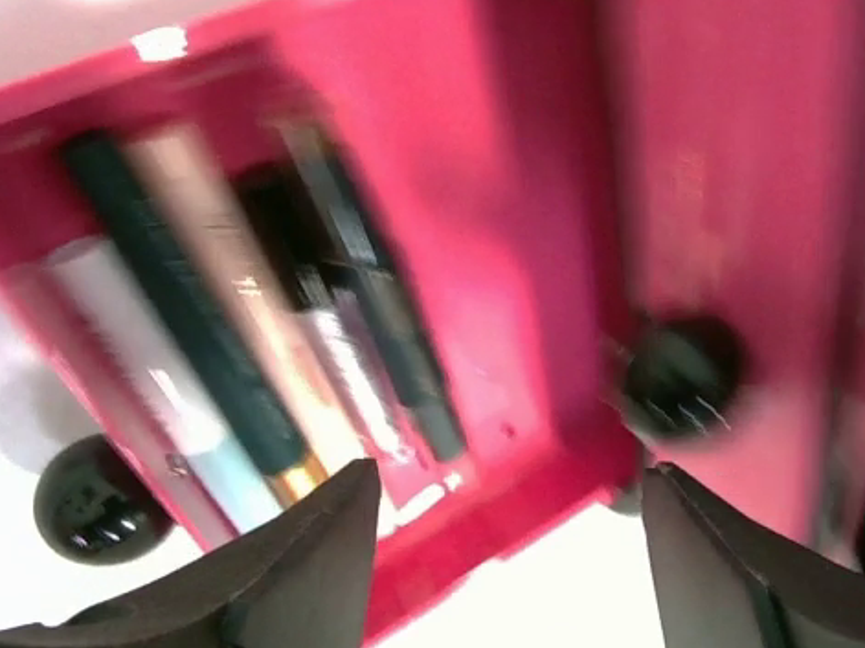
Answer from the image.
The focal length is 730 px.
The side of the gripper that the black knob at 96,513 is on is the left.
